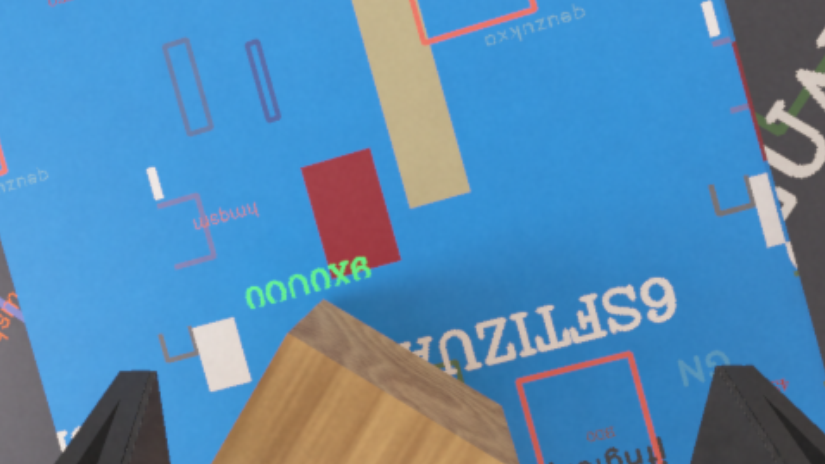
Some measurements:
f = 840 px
<question>how much to nudge the hand left or right for the point at (228, 361)
(in metres) Answer in JSON. Use signs: + is left.</question>
<answer>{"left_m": 0.028}</answer>
<question>In the wrist camera's image, what's the vertical gap between the book at (387, 183) and the gripper's pointing direction, in metres? Answer in JSON. Count up as positive.</question>
<answer>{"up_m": 0.010}</answer>
<question>Quick check: the cube at (354, 452) or the point at (566, 423), which is closer to the claw? Answer in JSON.</question>
<answer>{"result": "cube at (354, 452)"}</answer>
